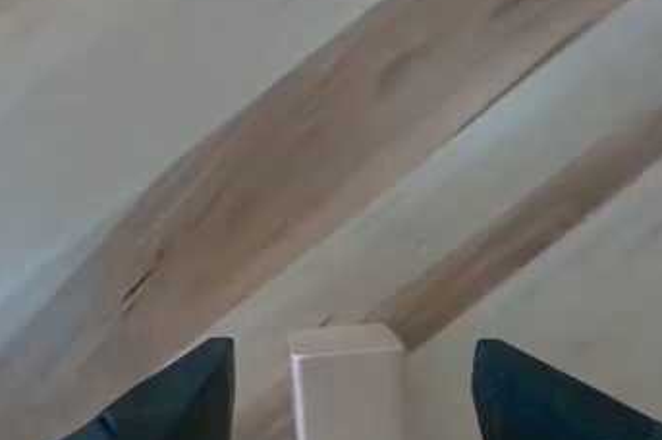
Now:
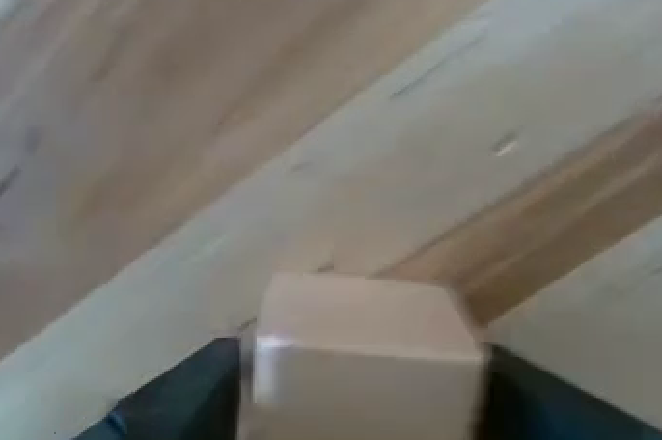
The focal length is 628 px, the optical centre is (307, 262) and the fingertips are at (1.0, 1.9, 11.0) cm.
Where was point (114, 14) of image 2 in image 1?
[217, 179]
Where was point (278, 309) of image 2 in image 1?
[301, 340]
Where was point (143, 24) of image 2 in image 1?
[230, 186]
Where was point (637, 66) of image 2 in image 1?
[480, 205]
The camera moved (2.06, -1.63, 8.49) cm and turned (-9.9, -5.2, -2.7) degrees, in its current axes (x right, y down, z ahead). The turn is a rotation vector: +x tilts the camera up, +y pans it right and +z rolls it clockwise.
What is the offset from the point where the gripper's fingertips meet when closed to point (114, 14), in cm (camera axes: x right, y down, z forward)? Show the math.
Match in image 1: (217, 179)
Lens distortion: small
Corrected for the turn = (217, 179) rotated by (9.9, 5.2, 2.7) degrees = (279, 63)
Parallax in x = 279 − 114 = 165 px
Pixels from centre = 279 − 307 = -28 px
Depth = (focal length × move right − pixels from centre × move ahead) ÷ parallax = (628 × 2.06 − (-28) × 8.49) ÷ 165 = (1293.68 − (-237.72)) ÷ 165 = 1531.4 ÷ 165 = 9.3 cm
Right of the camera = (x − centre x) × depth ÷ focal length = (114 − 307) × 9.3 ÷ 628 = -2.9 cm
Down from the camera = (y − centre y) × depth ÷ focal length = (14 − 262) × 9.3 ÷ 628 = -3.7 cm
Offset = (right, down, depth) − fingertips = (-2.9, -3.7, 9.3) − (1.0, 1.9, 11.0) = (-3.9, -5.6, -1.7) cm
Between the fingers? no
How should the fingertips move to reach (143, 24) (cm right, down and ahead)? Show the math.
Match in image 1: (230, 186)
Lens distortion: small
Corrected for the turn = (230, 186) rotated by (9.9, 5.2, 2.7) degrees = (292, 71)
Parallax in x = 292 − 143 = 149 px
Pixels from centre = 292 − 307 = -15 px
Depth = (focal length × move right − pixels from centre × move ahead) ÷ parallax = (628 × 2.06 − (-15) × 8.49) ÷ 149 = (1293.68 − (-127.35)) ÷ 149 = 1421.03 ÷ 149 = 9.5 cm
Right of the camera = (x − centre x) × depth ÷ focal length = (143 − 307) × 9.5 ÷ 628 = -2.5 cm
Down from the camera = (y − centre y) × depth ÷ focal length = (24 − 262) × 9.5 ÷ 628 = -3.6 cm
Offset = (right, down, depth) − fingertips = (-2.5, -3.6, 9.5) − (1.0, 1.9, 11.0) = (-3.5, -5.5, -1.5) cm
Between the fingers? no
